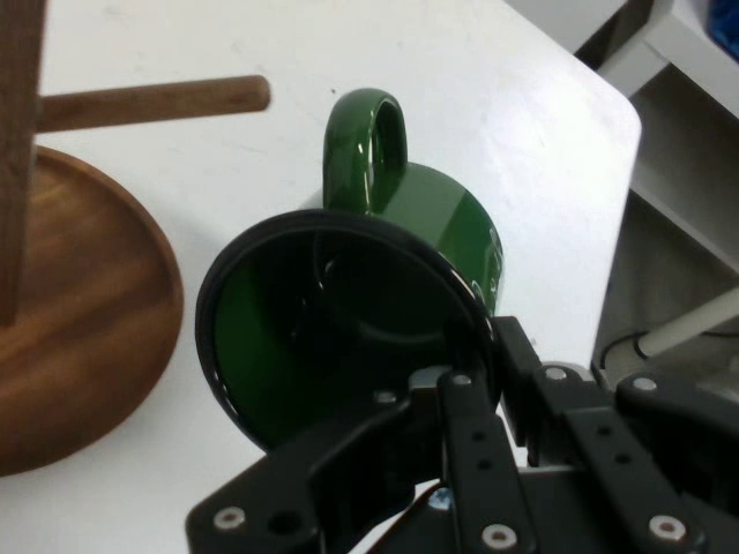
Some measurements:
| the green mug @ (346, 335) depth from viewpoint | 241 millimetres |
| distance between the bare peg @ (149, 100) and the green mug @ (346, 335) | 102 millimetres |
| the bare peg @ (149, 100) camera distance | 181 millimetres |
| point (370, 521) depth estimate | 141 millimetres |
